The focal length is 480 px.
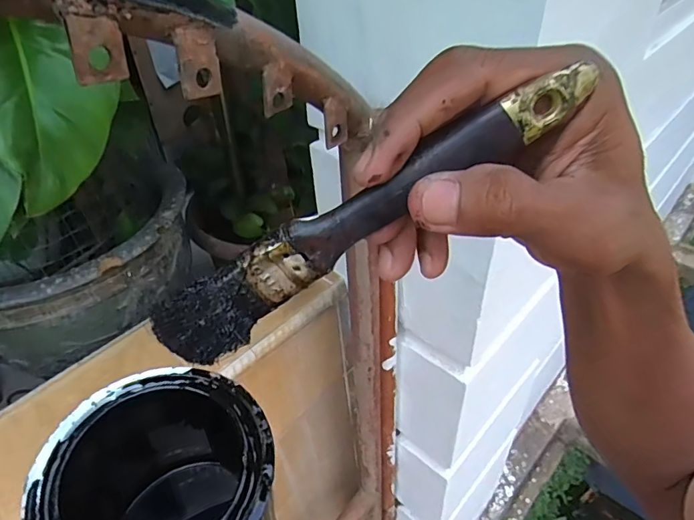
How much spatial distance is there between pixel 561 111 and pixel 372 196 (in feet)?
0.212

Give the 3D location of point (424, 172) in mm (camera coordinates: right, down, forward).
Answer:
(25, -29, 155)

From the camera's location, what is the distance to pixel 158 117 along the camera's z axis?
1.446 metres

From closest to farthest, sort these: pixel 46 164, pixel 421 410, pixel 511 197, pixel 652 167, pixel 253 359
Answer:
pixel 511 197 < pixel 46 164 < pixel 253 359 < pixel 421 410 < pixel 652 167

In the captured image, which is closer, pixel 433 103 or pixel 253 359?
pixel 433 103

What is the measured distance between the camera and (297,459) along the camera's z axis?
0.853 meters

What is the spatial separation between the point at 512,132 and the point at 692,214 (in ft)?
8.452

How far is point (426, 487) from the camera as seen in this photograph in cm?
95.3

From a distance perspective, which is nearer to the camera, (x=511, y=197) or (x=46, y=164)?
(x=511, y=197)

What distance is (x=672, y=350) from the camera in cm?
24.6

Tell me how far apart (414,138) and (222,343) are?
10.4 centimetres

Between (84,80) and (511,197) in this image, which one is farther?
(84,80)

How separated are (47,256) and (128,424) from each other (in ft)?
1.810

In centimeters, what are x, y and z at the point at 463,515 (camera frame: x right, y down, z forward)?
(31.2, 68.4, 127.3)

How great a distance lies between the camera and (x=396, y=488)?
3.423 ft

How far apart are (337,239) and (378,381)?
60.9 cm

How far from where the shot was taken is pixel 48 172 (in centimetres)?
44.3

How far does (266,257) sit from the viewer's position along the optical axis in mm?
171

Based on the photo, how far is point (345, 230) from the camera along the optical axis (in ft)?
0.546

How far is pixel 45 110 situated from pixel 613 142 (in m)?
0.472

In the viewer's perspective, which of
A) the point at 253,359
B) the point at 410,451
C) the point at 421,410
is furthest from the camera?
the point at 410,451

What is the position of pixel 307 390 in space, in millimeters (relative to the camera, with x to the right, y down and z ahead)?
(-66, 220, 807)

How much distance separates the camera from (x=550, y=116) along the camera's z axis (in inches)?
5.89
